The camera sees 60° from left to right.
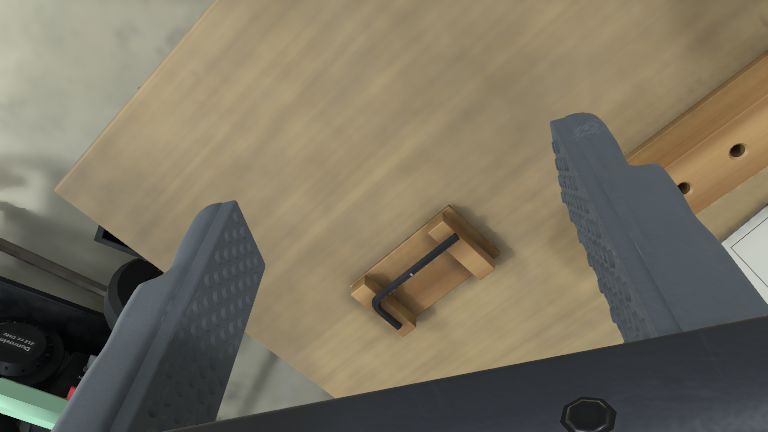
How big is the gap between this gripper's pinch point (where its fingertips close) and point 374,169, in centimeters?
34.0

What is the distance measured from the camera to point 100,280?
1631mm

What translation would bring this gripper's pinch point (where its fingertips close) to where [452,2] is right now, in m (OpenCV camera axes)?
(0.041, -0.134, 0.276)

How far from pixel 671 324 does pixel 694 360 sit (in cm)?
2.4

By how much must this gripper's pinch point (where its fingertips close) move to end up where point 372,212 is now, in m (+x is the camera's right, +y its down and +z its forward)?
(-0.012, 0.002, 0.357)

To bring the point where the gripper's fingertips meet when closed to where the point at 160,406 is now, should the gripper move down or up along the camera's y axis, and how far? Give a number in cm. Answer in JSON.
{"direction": "down", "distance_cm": 3.5}

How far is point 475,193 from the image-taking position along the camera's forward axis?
1.645 ft

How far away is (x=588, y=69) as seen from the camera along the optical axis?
17.74 inches

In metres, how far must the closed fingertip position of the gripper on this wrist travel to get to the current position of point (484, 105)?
0.326

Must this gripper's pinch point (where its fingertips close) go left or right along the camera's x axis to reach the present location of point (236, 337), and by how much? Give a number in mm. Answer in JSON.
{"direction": "left", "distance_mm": 34}

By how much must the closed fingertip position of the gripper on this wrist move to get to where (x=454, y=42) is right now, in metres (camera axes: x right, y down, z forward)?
(0.044, -0.112, 0.289)

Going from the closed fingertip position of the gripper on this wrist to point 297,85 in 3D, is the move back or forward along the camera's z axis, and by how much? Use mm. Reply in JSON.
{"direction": "forward", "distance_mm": 308}

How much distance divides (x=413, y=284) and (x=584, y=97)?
0.644ft

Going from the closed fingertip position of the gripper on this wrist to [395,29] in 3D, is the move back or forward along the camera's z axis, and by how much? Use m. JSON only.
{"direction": "forward", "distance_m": 0.286}

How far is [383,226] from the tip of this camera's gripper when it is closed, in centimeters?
36.3

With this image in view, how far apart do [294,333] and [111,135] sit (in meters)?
0.221

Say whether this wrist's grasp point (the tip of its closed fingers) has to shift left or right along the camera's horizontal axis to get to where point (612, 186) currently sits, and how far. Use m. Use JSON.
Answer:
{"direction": "right", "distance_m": 0.036}

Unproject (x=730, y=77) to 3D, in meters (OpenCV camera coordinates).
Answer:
(0.234, -0.093, 0.449)

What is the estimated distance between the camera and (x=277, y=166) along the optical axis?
496 mm

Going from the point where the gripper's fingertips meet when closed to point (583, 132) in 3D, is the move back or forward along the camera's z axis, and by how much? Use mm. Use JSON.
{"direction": "back", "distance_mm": 22}
